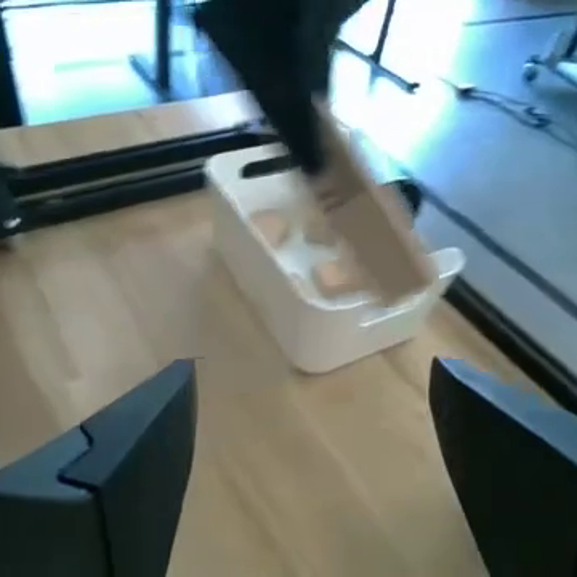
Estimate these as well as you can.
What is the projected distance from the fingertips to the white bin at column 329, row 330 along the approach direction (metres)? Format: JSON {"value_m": 0.226}
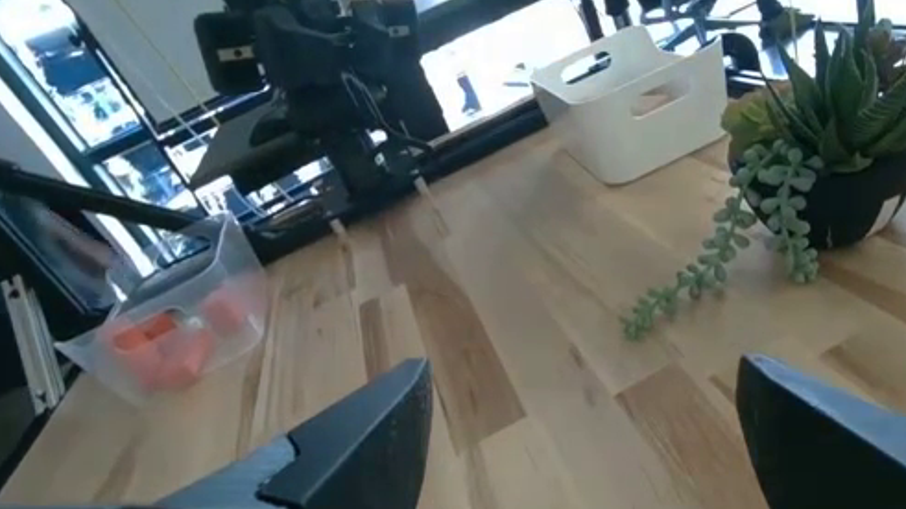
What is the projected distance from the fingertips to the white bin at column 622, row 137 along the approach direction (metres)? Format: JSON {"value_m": 0.410}
